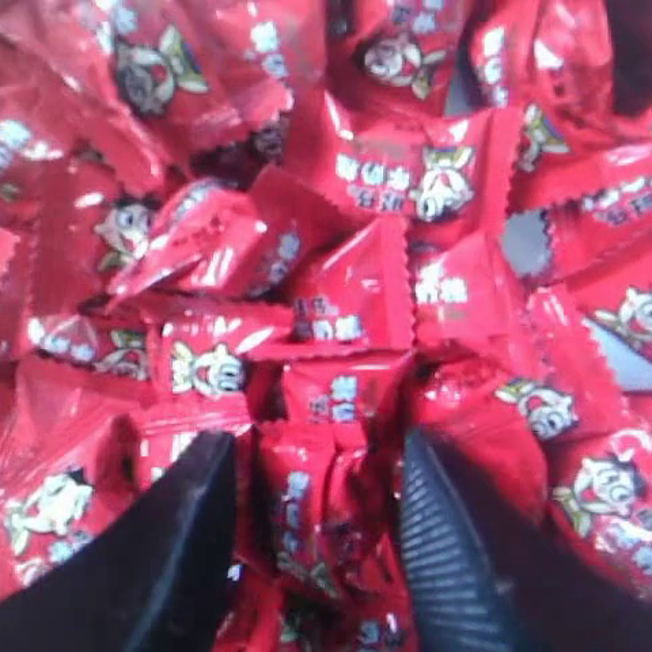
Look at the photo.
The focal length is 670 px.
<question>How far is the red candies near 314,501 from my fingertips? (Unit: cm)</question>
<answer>0.9 centimeters.</answer>
